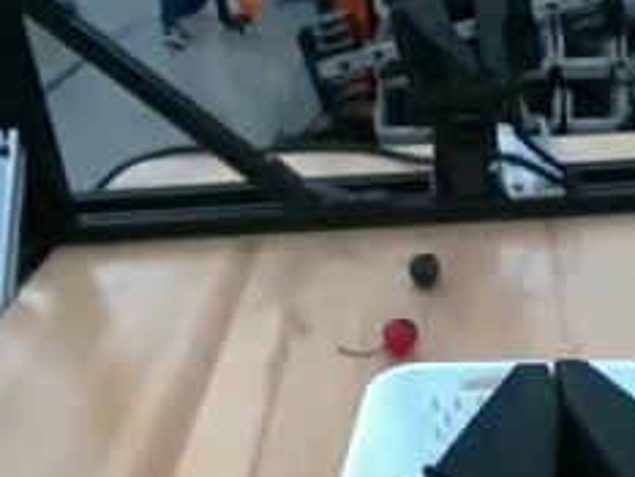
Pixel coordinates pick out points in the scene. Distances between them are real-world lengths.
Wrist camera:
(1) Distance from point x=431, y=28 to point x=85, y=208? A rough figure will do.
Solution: Approximately 19 in.
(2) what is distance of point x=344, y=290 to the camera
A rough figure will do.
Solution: Approximately 28 in.
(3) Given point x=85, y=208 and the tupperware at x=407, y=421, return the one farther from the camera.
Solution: Point x=85, y=208.
